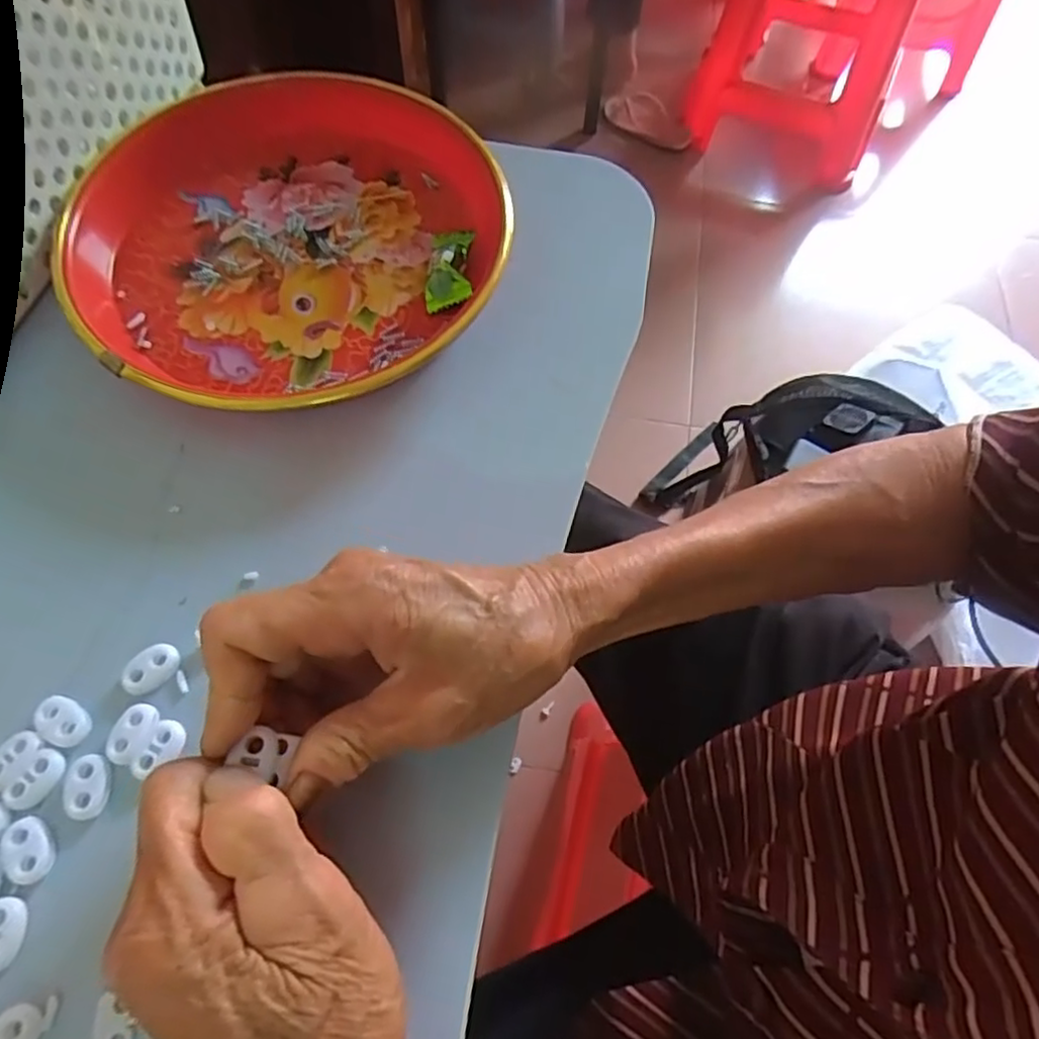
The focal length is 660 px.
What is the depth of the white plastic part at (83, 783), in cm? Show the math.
Edge pixels: (86, 754), (86, 821)
Physical size ≈ 2.4 cm
Size in the image = 821 − 754 = 67 px
Depth = focal length × physical size / size in the image = 660 × 2.4 / 67 = 23.6 cm
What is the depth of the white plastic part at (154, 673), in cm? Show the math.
Edge pixels: (124, 690), (176, 648)
Physical size ≈ 2.7 cm
Size in the image = √((176 − 124)² + (690 − 648)²) = 67 px
Depth = focal length × physical size / size in the image = 660 × 2.7 / 67 = 26.6 cm
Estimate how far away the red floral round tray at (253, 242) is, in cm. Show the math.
Edge pixels: (53, 239), (513, 239)
Physical size ≈ 23.3 cm
Size in the image = 513 − 53 = 460 px
Depth = focal length × physical size / size in the image = 660 × 23.3 / 460 = 33.4 cm
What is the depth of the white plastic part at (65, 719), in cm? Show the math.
Edge pixels: (40, 703), (82, 741)
Physical size ≈ 2.1 cm
Size in the image = √((82 − 40)² + (741 − 703)²) = 57 px
Depth = focal length × physical size / size in the image = 660 × 2.1 / 57 = 24.3 cm
